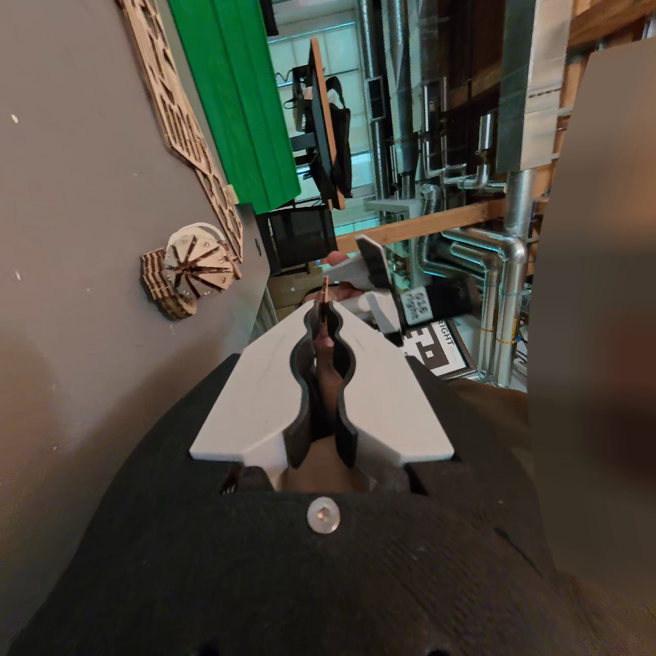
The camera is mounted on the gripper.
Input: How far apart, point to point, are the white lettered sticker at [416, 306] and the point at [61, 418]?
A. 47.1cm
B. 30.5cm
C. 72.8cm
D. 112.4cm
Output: B.
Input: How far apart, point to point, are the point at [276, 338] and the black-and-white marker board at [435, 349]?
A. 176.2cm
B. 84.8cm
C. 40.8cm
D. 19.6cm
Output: B.
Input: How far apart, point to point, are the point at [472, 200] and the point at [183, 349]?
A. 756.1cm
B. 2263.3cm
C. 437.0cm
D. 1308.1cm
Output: C.
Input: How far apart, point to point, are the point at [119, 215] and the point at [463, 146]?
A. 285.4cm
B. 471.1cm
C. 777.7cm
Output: B.
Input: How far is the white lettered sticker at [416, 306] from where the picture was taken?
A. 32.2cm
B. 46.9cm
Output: A.
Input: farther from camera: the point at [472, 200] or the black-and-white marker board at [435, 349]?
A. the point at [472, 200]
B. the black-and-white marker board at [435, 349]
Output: A.
